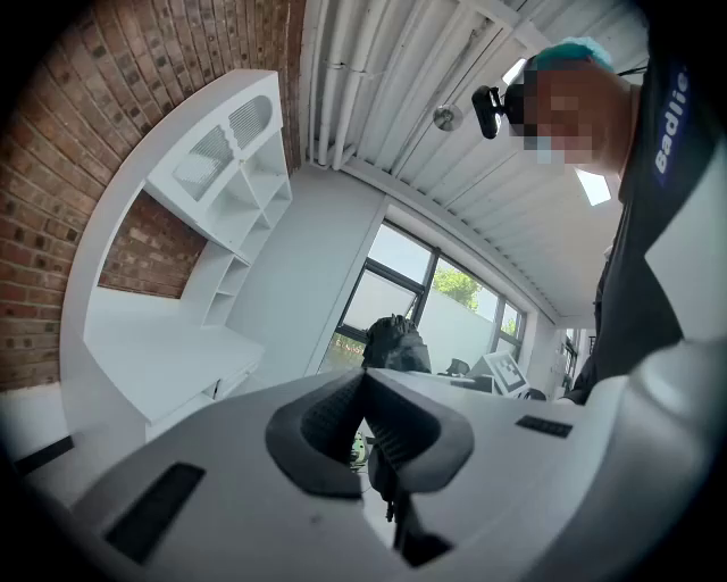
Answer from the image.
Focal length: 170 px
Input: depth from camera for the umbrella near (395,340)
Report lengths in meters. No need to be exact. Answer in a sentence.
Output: The camera's distance to the umbrella near (395,340) comes out to 0.2 metres.
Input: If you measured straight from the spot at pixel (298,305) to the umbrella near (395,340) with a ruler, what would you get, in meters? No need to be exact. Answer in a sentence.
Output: The direct distance between the spot at pixel (298,305) and the umbrella near (395,340) works out to 1.5 metres.
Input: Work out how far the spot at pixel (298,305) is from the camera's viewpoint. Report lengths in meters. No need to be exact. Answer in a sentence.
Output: The camera's distance to the spot at pixel (298,305) comes out to 1.5 metres.
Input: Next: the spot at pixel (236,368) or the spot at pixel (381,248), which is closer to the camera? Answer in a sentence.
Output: Checking the spot at pixel (236,368) against the spot at pixel (381,248), the one with less depth is the spot at pixel (236,368).
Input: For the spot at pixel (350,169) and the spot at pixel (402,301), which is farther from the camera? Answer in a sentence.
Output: Out of the spot at pixel (350,169) and the spot at pixel (402,301), the one further from the camera is the spot at pixel (402,301).
